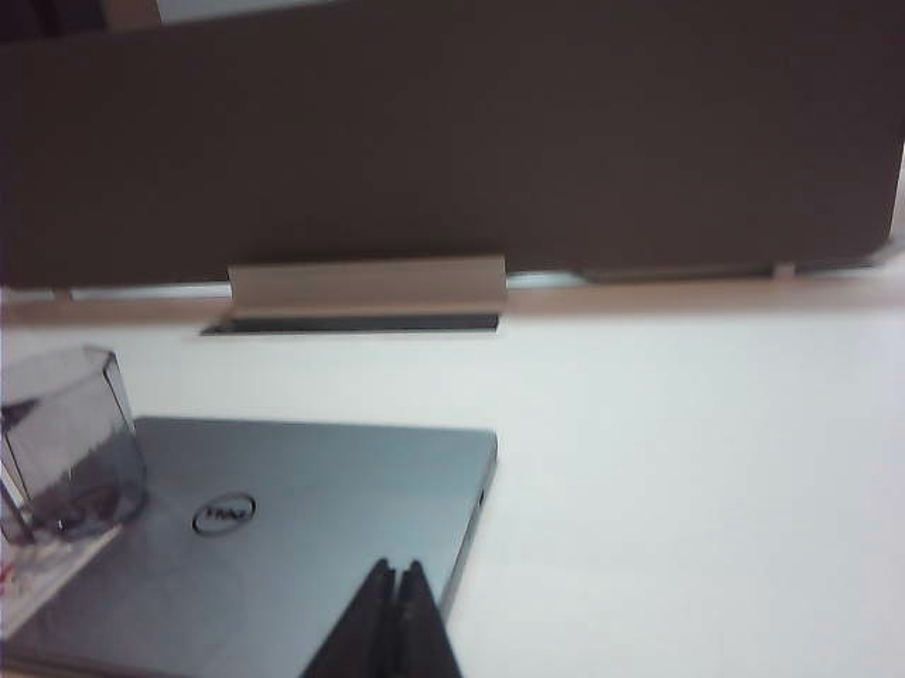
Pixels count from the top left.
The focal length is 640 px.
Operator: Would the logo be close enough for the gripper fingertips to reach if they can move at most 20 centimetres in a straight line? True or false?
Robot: false
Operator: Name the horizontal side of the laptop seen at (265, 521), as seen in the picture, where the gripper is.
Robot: right
